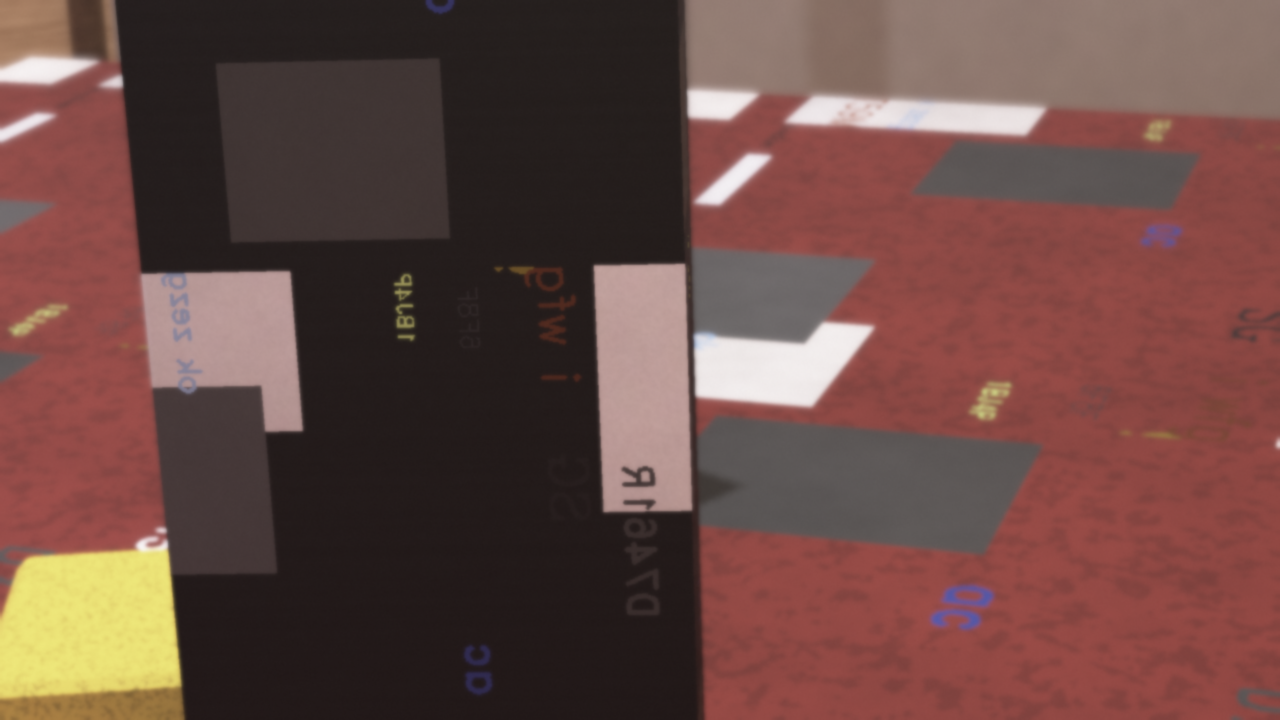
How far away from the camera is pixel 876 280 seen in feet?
2.741

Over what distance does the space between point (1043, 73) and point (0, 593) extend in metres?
3.790

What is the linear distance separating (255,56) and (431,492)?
2.96 inches

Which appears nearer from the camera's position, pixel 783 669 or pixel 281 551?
pixel 281 551

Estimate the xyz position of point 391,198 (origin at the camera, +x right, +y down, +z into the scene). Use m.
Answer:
(-0.038, -0.025, 0.415)

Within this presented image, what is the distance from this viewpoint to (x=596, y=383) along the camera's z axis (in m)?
0.424

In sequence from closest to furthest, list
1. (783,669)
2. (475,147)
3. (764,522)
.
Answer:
(475,147), (783,669), (764,522)

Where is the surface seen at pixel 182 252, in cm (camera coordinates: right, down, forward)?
(-7.1, -1.7, 41.9)

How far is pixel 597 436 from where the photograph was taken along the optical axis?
0.427m

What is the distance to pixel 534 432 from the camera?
42.7cm

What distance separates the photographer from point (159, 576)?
1.828 feet

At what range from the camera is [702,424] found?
0.722m

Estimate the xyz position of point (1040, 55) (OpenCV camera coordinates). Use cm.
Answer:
(63.7, -48.5, 429.0)

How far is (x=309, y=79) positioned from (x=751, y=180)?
0.547 metres

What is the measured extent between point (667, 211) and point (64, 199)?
1.901ft

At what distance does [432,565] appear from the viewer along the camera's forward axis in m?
0.435

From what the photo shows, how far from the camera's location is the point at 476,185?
0.414m

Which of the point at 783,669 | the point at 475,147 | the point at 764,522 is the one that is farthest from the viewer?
the point at 764,522

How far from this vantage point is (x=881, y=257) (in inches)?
33.78

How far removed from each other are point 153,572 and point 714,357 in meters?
0.250

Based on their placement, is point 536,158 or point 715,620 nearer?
point 536,158

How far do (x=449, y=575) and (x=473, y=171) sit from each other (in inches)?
2.67
